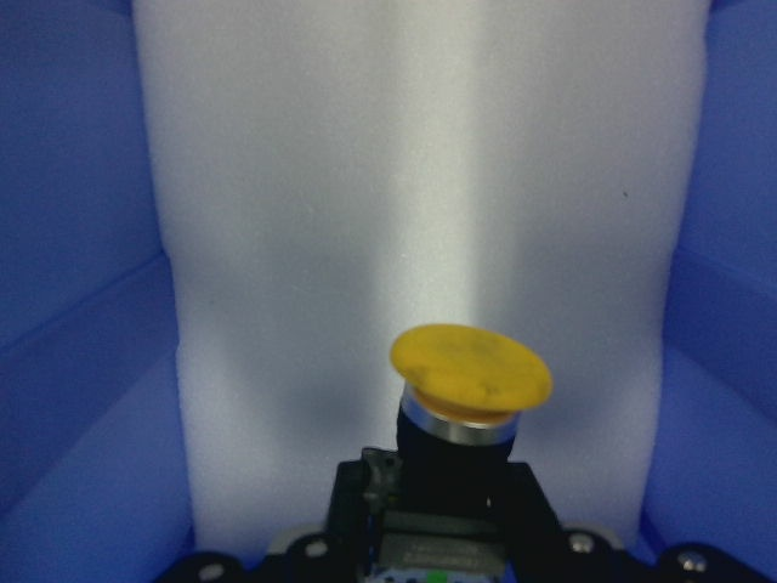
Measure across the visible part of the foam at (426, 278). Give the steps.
True size ≈ 16.7 cm
Edge pixels: (175, 278), (665, 278)
Size in the image = 665 - 175 = 490 px
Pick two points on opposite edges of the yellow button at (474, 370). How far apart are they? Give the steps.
True size ≈ 4.0 cm
Edge pixels: (396, 370), (548, 370)
Size in the image = 548 - 396 = 152 px
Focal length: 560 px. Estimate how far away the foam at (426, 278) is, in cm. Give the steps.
Distance = focal length · true size / size in the image = 560 · 16.7 / 490 = 19.1 cm
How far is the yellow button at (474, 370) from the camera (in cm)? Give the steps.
Distance = focal length · true size / size in the image = 560 · 4.0 / 152 = 14.7 cm
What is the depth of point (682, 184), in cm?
18.3
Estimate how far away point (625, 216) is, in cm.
18.6
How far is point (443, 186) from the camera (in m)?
0.18
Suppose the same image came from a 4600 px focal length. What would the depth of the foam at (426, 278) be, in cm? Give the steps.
Distance = focal length · true size / size in the image = 4600 · 16.7 / 490 = 156.8 cm
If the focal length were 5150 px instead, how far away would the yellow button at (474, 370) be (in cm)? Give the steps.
Distance = focal length · true size / size in the image = 5150 · 4.0 / 152 = 135.5 cm
